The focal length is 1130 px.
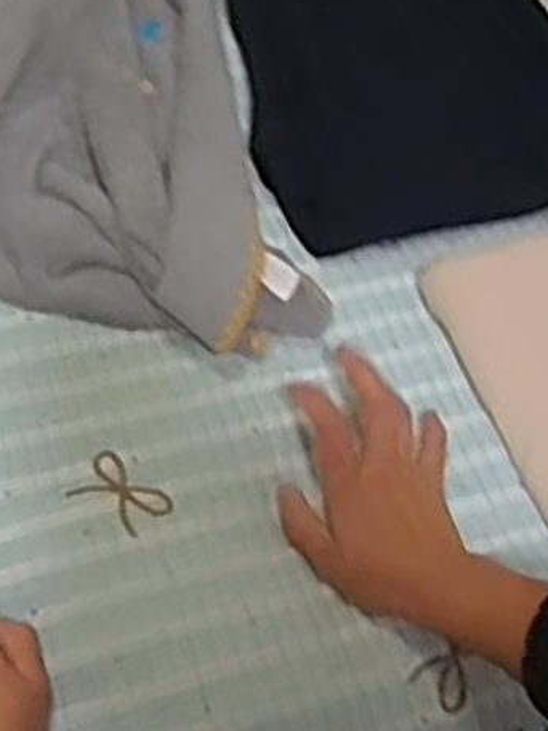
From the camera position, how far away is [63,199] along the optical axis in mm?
740

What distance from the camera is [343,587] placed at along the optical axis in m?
0.653

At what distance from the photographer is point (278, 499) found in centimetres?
67.3

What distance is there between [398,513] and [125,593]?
16.0 centimetres

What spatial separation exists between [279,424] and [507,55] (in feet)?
1.138

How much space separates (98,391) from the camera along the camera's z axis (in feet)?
2.259

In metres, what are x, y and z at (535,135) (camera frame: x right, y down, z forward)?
(0.188, -0.166, 0.854)

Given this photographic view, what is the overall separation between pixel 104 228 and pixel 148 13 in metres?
0.214

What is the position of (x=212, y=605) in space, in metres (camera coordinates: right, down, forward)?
(-0.035, 0.133, 0.620)

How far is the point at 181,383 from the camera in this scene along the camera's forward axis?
2.318 feet

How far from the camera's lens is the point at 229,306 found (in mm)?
718

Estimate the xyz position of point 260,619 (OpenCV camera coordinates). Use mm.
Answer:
(-8, 141, 625)

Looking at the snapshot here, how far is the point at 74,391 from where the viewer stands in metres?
0.685

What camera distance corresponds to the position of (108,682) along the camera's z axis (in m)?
0.591

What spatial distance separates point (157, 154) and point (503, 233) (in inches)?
9.99

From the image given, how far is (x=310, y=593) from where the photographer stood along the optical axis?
647 millimetres

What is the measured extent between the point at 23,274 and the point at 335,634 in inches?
11.50
